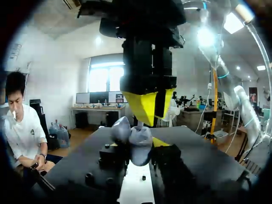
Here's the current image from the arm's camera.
Can you tell how far pixel (205, 71) is from the camera?
[1] 2.65 metres [2] 1.51 metres
[1]

Can you tell how far pixel (89, 42) is from the camera?
[1] 1.79 metres [2] 2.64 metres [3] 1.21 metres
[1]

Can you tell how far pixel (206, 75) is from the camera?
[1] 2.66 metres [2] 1.22 metres
[1]

